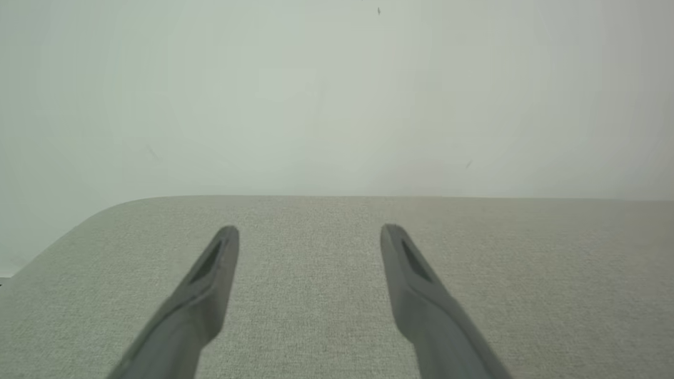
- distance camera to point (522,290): 31 centimeters.
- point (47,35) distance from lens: 55 centimeters.
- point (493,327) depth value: 26 centimeters.
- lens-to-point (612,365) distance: 24 centimeters.
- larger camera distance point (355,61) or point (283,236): Point (355,61).
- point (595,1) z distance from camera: 60 centimeters.
